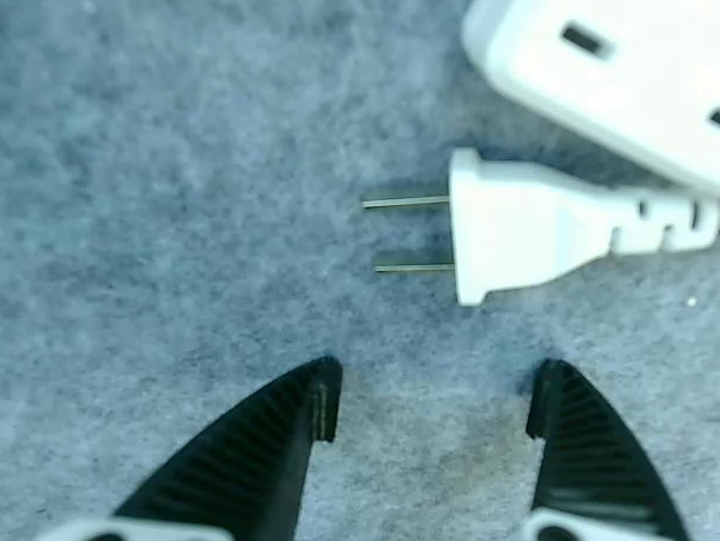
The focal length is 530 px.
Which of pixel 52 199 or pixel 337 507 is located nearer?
pixel 52 199

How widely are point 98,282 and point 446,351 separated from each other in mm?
76

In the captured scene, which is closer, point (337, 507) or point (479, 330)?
point (479, 330)

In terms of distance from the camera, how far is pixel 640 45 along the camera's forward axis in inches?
2.57

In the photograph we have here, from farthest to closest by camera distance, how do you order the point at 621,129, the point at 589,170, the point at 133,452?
the point at 133,452 > the point at 589,170 > the point at 621,129

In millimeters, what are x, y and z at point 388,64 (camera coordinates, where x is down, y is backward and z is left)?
(-34, -87, -5)

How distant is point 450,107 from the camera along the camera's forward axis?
9.1 cm

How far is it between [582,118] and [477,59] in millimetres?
17

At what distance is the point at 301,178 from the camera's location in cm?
9.8

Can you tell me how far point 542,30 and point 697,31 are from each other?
1.9 cm

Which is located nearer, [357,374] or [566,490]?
[566,490]

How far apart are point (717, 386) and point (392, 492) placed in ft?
0.286

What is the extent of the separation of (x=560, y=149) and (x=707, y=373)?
7.2cm

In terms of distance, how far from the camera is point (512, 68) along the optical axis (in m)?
0.067

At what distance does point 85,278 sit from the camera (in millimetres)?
111

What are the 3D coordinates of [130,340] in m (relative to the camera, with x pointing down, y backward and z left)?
(0.015, -0.119, 0.050)

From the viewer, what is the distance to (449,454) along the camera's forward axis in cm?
14.0

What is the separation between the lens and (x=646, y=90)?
0.068 meters

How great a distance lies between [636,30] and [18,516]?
182mm

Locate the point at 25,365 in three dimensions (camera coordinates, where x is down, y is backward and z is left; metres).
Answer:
(0.022, -0.123, 0.076)

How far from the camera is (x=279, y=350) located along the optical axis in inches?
4.75

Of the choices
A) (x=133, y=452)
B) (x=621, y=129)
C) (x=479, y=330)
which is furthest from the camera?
(x=133, y=452)

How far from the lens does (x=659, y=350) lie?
0.120 metres
